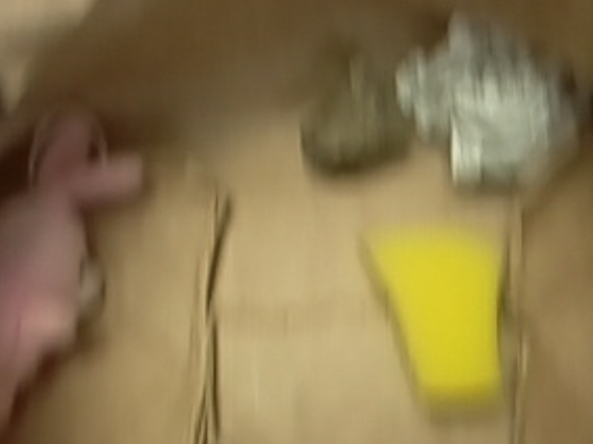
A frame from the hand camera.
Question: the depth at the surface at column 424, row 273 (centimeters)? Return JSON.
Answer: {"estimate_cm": 22.2}

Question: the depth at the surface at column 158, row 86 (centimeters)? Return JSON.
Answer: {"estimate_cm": 26.1}

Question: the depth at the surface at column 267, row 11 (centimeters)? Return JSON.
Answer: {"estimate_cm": 24.5}

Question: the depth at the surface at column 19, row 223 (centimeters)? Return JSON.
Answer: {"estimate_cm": 23.6}

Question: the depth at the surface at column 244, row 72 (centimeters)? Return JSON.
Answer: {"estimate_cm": 26.1}

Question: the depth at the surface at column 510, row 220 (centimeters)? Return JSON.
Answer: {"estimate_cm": 24.7}

